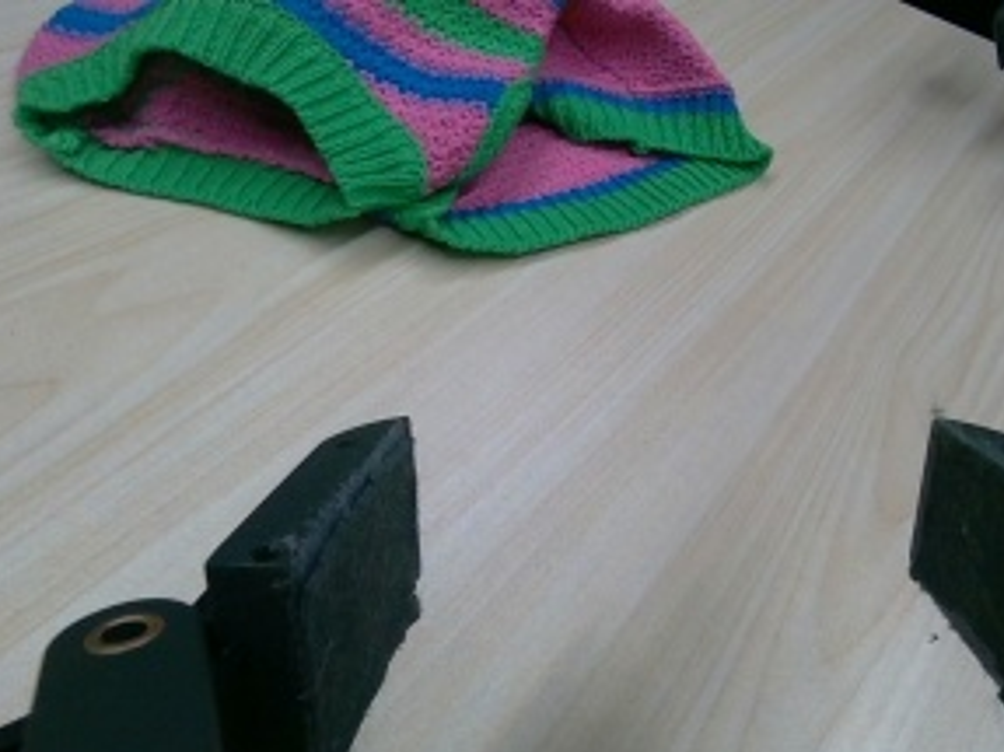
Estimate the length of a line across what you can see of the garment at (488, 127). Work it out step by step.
True size ≈ 22.1 cm
Endpoints: (19, 127), (746, 127)
Size in pixels = 746 - 19 = 727 px
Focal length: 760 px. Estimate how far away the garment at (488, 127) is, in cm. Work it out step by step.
Depth = focal length × true size / size in pixels = 760 × 22.1 / 727 = 23.1 cm
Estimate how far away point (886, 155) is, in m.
0.30
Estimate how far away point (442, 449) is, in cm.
17.5
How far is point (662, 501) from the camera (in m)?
0.18
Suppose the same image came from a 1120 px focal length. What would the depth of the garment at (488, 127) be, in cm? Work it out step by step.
Depth = focal length × true size / size in pixels = 1120 × 22.1 / 727 = 34.0 cm
